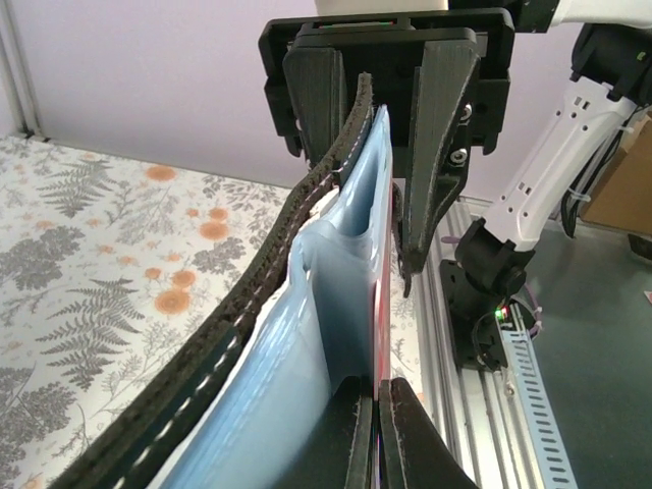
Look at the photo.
Q1. How far away does pixel (x=250, y=76) sit from the point where this was shot? Tell me briefly.
A1. 755 millimetres.

Q2. Does the camera see pixel (x=600, y=414) at a greater distance than pixel (x=10, y=72)? Answer yes or no.
A2. No

Q3. Find out if pixel (x=14, y=424) is farther than 1000 millimetres from the camera
Answer yes or no.
A3. No

Q4. How far apart are pixel (x=448, y=348) and pixel (x=10, y=72) in real space, point to point? Tell me briefly.
A4. It comes to 818 millimetres.

Q5. distance from camera to pixel (x=559, y=72)? Tell me briefly.
A5. Approximately 700 millimetres.

Q6. Could you check if pixel (x=109, y=332) is closer to the camera than 1200 millimetres? Answer yes or no.
A6. Yes

Q7. How far off is pixel (x=448, y=348) from whoever took this picture? Tell me briefly.
A7. Maybe 570 millimetres.

